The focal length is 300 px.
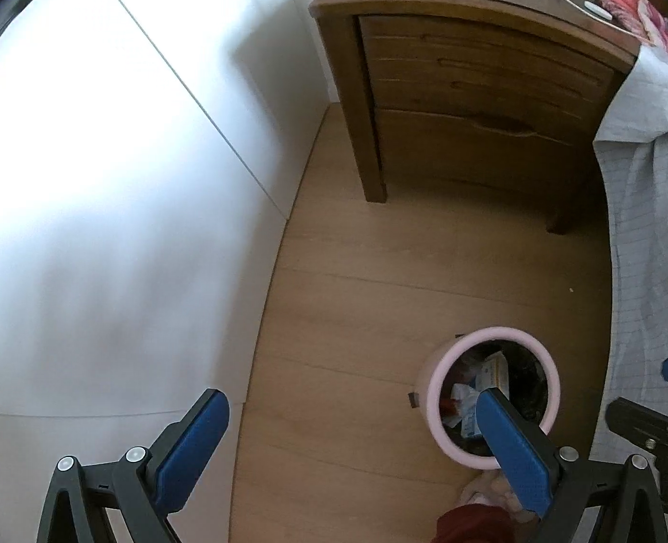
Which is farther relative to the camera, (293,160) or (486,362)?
(293,160)

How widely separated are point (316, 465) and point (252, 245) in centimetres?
45.8

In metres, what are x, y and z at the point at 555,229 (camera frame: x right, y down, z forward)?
(0.499, -0.110, 0.531)

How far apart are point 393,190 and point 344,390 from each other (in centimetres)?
45.0

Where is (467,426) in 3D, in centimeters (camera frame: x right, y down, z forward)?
(20.3, 23.1, 37.0)

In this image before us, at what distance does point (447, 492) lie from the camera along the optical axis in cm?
42.9

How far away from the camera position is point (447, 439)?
0.922ft

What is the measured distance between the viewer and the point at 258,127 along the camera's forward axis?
1.640ft

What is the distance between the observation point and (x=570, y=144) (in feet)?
1.006

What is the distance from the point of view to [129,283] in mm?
293

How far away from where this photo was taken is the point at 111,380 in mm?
260

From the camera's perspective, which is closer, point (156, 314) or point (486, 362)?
point (156, 314)

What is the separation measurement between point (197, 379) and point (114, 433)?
0.184 m

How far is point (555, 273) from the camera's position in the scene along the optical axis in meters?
0.517

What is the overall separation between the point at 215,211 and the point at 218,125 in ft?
0.457

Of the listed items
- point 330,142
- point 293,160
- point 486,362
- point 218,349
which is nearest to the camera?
point 486,362

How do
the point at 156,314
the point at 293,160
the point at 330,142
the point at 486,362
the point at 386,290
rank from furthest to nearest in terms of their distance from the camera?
the point at 330,142 → the point at 293,160 → the point at 386,290 → the point at 486,362 → the point at 156,314

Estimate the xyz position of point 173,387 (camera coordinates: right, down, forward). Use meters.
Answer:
(-0.243, 0.165, 0.370)

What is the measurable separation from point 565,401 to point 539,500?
598 millimetres

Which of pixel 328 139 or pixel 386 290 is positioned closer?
pixel 386 290

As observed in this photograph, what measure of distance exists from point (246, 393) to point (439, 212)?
58.0cm

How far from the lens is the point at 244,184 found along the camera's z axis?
0.500m

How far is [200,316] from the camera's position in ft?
1.414
